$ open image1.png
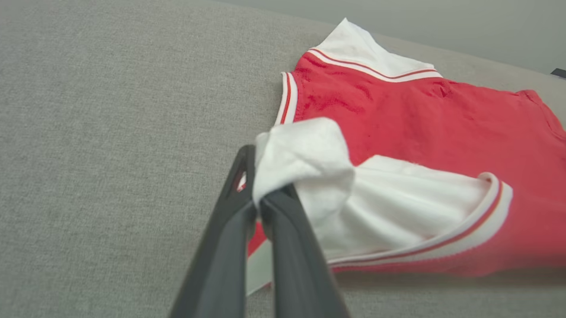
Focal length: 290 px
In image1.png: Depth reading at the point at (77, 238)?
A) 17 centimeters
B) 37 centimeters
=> A
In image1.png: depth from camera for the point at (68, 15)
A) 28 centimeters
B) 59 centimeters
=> A
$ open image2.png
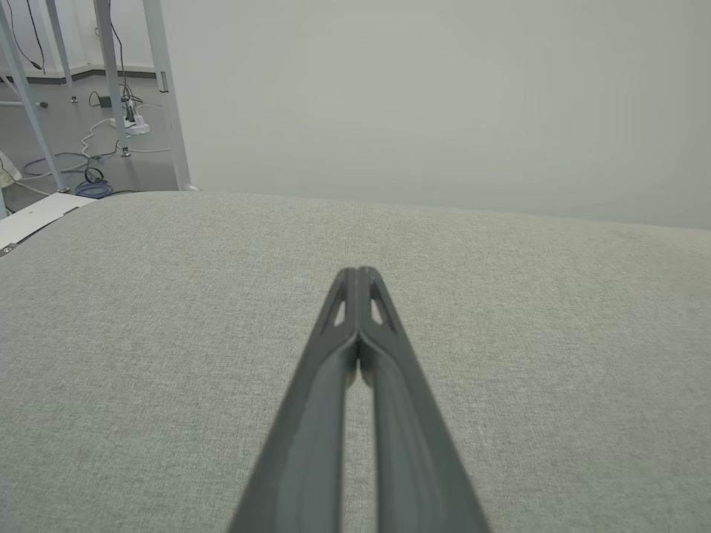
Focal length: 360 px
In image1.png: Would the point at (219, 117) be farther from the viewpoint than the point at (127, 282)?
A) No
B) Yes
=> B
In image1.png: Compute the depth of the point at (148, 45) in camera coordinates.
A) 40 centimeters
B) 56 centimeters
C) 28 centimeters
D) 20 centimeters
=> C
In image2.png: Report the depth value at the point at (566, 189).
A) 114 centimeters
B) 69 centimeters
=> B
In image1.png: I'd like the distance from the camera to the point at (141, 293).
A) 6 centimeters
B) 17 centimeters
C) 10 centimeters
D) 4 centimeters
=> B
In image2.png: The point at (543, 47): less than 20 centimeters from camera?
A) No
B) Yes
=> A
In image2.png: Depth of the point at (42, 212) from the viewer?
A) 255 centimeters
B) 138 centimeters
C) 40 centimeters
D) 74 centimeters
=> D
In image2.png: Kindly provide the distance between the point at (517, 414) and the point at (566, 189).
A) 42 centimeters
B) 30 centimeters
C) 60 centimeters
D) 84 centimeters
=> C
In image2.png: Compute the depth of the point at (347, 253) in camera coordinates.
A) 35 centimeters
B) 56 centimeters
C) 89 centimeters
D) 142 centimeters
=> A
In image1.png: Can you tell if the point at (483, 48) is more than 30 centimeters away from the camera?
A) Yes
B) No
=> A
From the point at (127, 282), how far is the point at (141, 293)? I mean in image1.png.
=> 1 centimeter
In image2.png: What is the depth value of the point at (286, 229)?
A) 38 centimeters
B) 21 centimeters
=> A
